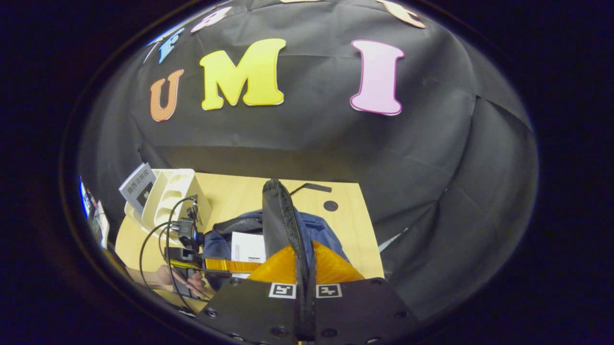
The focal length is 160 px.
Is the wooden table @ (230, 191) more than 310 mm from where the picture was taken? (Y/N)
Y.
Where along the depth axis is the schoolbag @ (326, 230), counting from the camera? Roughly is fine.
454 mm.
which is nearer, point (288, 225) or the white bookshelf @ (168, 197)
Point (288, 225).
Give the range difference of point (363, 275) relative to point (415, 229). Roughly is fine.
-358 mm.
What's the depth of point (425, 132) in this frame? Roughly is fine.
412 mm.
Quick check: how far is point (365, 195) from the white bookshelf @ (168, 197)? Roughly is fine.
798 mm.
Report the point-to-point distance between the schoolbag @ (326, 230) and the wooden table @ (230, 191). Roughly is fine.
445 mm.
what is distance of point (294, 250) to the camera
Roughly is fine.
119 mm.
